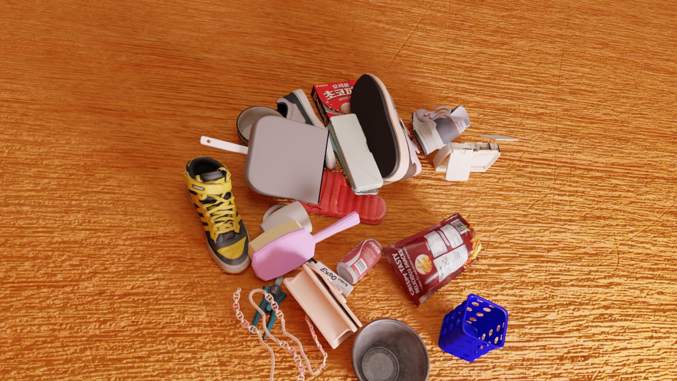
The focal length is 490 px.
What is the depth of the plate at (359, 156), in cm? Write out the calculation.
Edges: (334, 150), (398, 150)
True size across the view ~ 15.3 cm
Size in the image = 398 - 334 = 64 px
Depth = focal length * true size / size in the image = 490 * 15.3 / 64 = 117.1 cm
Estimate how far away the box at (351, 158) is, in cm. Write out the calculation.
Edges: (337, 115), (371, 194)
True size across the view ~ 19.0 cm
Size in the image = sqrt((371 - 337)**2 + (194 - 115)**2) = 86 px
Depth = focal length * true size / size in the image = 490 * 19.0 / 86 = 108.3 cm
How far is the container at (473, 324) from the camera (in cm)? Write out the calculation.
Edges: (444, 316), (504, 343)
True size across the view ~ 12.7 cm
Size in the image = sqrt((504 - 444)**2 + (343 - 316)**2) = 66 px
Depth = focal length * true size / size in the image = 490 * 12.7 / 66 = 94.3 cm
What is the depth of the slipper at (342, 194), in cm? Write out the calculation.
Edges: (301, 202), (384, 219)
True size across the view ~ 18.5 cm
Size in the image = sqrt((384 - 301)**2 + (219 - 202)**2) = 85 px
Depth = focal length * true size / size in the image = 490 * 18.5 / 85 = 106.6 cm
